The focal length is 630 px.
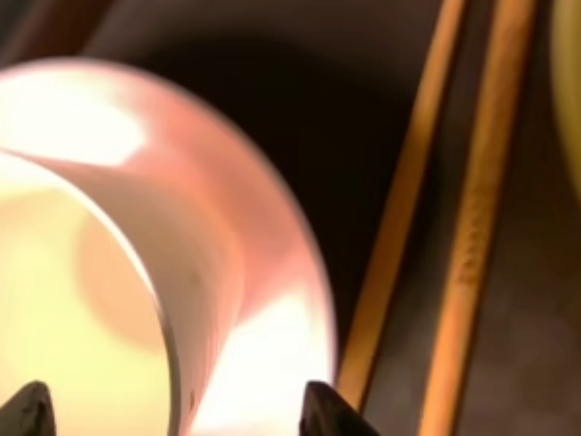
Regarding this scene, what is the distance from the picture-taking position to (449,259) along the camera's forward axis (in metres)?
0.173

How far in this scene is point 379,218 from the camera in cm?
17.4

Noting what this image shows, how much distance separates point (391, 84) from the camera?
0.552ft

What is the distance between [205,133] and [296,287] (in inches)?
1.55

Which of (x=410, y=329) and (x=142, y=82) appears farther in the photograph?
(x=410, y=329)

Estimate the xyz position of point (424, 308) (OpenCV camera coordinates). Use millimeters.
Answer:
(34, 24, 176)

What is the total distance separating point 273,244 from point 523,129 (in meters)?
0.070

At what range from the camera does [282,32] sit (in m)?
0.171

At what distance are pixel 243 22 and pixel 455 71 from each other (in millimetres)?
56

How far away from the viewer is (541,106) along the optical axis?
0.538 ft

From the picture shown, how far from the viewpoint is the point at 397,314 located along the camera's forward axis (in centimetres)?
17.7

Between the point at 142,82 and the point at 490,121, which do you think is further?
the point at 490,121

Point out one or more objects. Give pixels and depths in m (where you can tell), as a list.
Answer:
- bowl (273, 343)
- cup (0, 343): 0.139 m

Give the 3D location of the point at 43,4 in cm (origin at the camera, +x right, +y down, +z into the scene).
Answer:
(-7.4, -6.4, 17.8)

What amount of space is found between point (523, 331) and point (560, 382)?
0.050 ft

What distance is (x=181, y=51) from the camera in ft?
0.579

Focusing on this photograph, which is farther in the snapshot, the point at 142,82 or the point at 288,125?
the point at 288,125

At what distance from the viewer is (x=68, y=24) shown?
18.0 cm
